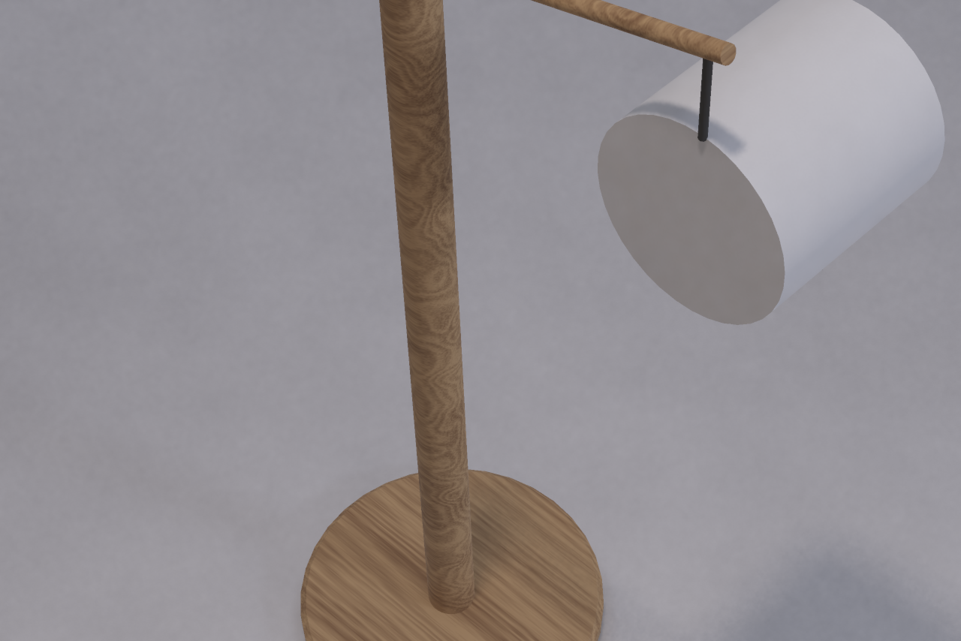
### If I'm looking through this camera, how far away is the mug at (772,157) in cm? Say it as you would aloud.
Eighty-eight centimetres.

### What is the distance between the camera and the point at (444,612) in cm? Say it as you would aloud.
One hundred thirty-one centimetres.

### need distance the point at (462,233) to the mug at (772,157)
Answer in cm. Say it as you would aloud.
Sixty centimetres.

